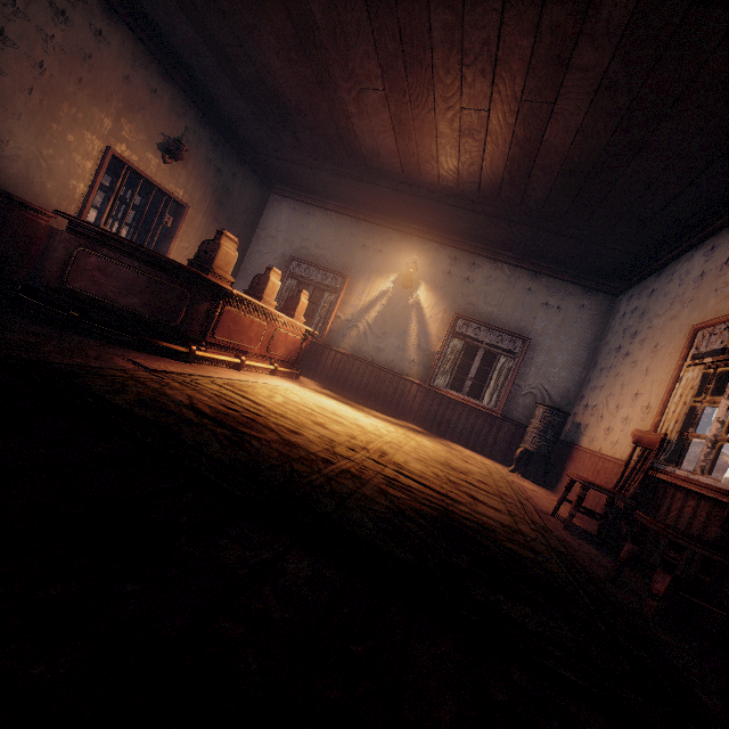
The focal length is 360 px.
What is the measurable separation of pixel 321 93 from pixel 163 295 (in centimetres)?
355

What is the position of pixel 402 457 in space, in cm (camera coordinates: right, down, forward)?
(38, 92, 362)

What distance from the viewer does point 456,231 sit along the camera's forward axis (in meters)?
7.38

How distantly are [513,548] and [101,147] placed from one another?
694 centimetres

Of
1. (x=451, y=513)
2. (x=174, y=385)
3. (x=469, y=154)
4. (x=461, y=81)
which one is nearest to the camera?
(x=451, y=513)

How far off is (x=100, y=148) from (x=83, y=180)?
20.5 inches

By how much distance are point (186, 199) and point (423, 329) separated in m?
5.18

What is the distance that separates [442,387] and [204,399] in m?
5.45

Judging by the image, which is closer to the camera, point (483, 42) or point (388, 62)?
point (483, 42)

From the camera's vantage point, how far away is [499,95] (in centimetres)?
389

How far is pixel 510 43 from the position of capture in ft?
10.9

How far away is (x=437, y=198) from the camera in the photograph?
6426 millimetres

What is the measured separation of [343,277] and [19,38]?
5549 millimetres

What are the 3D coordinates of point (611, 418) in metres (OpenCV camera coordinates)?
(3.43, 0.75, 5.07)

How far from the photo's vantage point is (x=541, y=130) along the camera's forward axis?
13.5ft

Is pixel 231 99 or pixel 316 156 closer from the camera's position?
pixel 231 99

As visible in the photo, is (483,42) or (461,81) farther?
(461,81)

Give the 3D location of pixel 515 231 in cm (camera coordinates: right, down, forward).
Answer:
(268, -235, 646)

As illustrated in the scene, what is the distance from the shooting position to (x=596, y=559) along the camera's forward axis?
2928 millimetres

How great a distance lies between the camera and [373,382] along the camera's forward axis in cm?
777

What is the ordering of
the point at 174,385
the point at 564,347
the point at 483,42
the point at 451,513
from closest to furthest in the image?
1. the point at 451,513
2. the point at 174,385
3. the point at 483,42
4. the point at 564,347

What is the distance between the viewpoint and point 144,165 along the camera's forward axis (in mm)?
5828

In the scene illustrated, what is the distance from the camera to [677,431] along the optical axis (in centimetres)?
349
